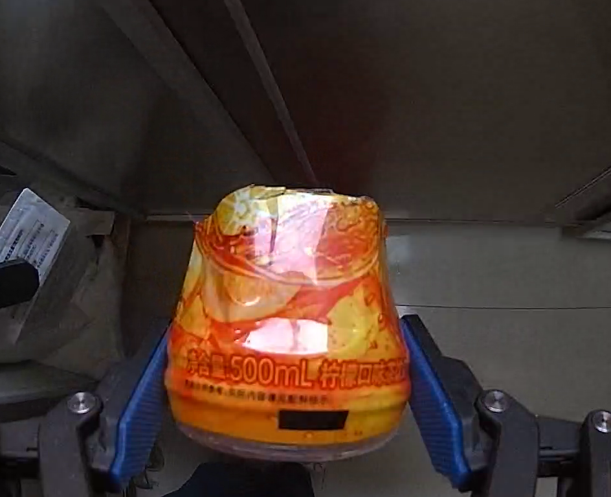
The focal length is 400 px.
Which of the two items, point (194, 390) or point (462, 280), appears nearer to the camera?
point (194, 390)

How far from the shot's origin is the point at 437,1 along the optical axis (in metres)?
0.16

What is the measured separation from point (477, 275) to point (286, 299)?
0.72m

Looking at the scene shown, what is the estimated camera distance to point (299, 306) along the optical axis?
0.09 m

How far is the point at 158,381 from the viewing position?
8.9cm

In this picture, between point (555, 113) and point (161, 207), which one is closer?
point (555, 113)

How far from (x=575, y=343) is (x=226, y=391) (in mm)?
845

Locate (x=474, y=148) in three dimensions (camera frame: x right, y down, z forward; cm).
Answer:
(16.3, -9.3, 34.4)

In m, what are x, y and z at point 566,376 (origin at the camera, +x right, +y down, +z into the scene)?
(0.544, 0.276, 0.661)

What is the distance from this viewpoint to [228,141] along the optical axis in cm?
35.2

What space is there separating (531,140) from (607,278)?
0.61 meters

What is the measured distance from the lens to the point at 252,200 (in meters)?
0.10

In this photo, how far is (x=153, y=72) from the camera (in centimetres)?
23.1

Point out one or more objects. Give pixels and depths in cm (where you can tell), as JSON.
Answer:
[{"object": "packet", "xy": [26, 238]}, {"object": "crushed orange drink bottle", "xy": [286, 297], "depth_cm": 8.7}]

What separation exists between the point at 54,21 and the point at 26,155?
0.942 feet

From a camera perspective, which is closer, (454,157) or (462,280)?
(454,157)

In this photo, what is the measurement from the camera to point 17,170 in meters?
0.42

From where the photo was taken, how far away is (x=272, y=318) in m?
0.09
